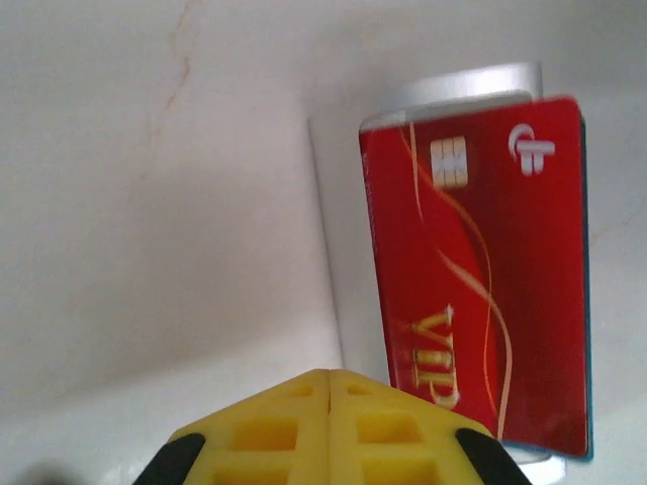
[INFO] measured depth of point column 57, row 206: 10 centimetres
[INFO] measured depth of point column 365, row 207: 13 centimetres
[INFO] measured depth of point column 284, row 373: 13 centimetres
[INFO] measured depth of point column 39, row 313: 10 centimetres
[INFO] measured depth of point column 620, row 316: 17 centimetres
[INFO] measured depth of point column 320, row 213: 12 centimetres
